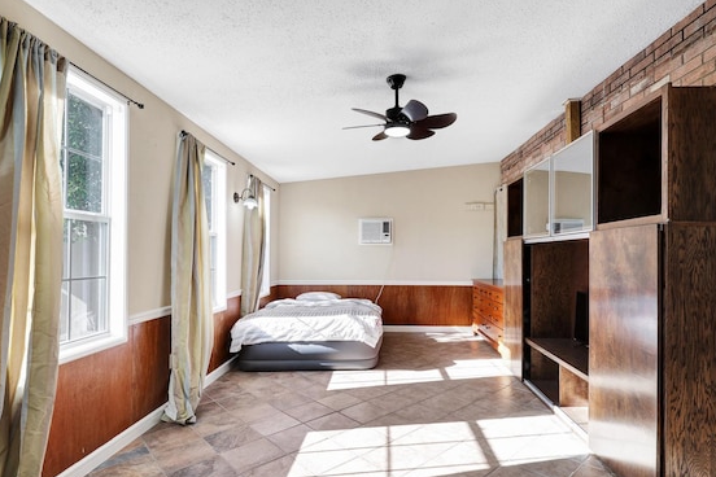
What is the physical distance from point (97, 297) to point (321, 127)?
254 cm

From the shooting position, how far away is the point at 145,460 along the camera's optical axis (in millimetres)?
2404

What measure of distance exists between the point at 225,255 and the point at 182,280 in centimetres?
121

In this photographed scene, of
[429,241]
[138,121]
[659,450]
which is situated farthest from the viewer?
[429,241]

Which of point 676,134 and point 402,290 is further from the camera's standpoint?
point 402,290

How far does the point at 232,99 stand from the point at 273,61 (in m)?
0.74

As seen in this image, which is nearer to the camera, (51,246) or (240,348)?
(51,246)

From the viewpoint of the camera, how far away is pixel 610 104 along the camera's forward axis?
3128 millimetres

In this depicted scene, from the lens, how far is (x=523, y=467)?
227 cm

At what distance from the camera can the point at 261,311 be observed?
4.64 metres

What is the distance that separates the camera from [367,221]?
21.1 ft

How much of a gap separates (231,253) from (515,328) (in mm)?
3325

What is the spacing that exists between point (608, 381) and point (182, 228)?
329 centimetres

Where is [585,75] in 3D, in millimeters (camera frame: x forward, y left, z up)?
(3079, -1878, 1338)

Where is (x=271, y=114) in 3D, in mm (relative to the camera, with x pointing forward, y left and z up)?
(3551, 809, 1159)

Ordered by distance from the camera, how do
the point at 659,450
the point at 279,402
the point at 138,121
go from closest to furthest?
the point at 659,450 → the point at 138,121 → the point at 279,402

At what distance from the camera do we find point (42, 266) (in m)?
1.90

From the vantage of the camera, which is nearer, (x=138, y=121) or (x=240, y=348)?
(x=138, y=121)

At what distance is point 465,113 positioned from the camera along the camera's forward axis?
383 centimetres

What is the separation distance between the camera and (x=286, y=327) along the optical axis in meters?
4.21

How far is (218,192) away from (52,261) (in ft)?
8.02

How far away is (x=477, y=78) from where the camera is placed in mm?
3039

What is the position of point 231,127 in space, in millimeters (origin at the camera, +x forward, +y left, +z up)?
(3842, 1283, 1121)
